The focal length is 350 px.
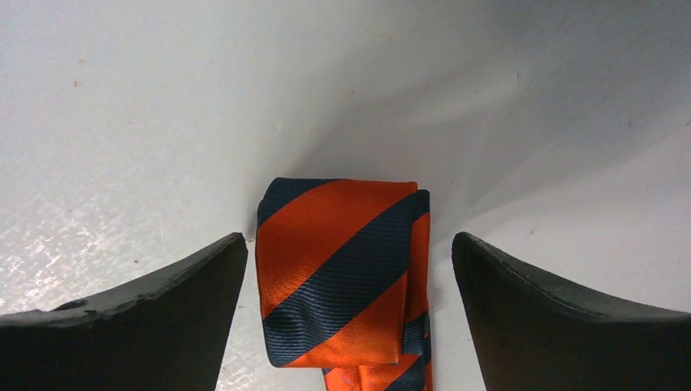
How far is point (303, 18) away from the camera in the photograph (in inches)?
4.91

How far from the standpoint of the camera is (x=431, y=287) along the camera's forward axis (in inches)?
6.79

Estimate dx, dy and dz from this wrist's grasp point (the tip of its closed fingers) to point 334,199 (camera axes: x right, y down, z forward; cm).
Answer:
(-0.4, -1.7, -3.4)

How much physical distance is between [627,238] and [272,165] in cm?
17.2

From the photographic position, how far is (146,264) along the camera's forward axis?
158 millimetres

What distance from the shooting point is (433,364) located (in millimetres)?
192

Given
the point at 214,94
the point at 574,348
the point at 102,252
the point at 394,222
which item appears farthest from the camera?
the point at 102,252

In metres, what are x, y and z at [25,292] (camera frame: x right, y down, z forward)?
(-0.148, 0.044, 0.159)

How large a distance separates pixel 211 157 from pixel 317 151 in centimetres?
4.3

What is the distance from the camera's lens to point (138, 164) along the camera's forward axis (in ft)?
0.46

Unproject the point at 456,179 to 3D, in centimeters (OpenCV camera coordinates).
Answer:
(4.7, -0.7, 15.2)

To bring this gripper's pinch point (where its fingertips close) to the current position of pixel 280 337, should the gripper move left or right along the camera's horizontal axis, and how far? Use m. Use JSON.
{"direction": "left", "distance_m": 0.023}

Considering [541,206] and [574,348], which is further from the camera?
[541,206]

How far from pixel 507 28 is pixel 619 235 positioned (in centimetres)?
11.6

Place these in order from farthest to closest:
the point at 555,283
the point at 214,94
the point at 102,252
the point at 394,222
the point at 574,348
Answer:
1. the point at 102,252
2. the point at 214,94
3. the point at 394,222
4. the point at 555,283
5. the point at 574,348

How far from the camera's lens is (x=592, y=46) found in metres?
0.14

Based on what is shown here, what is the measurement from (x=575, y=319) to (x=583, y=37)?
4.62 inches

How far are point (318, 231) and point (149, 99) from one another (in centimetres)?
8.4

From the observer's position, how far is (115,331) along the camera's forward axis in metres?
0.07

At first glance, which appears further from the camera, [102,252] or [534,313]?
[102,252]

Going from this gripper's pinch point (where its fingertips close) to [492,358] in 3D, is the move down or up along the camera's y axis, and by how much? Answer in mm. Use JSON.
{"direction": "down", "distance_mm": 32}

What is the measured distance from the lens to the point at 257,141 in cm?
14.0

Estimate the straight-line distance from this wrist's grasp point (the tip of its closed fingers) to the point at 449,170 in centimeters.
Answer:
5.2

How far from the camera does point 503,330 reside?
0.10m

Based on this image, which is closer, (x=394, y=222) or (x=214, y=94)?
(x=394, y=222)

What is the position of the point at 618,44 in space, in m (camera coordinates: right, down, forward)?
(0.105, -0.059, 0.135)

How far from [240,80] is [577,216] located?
16.0 centimetres
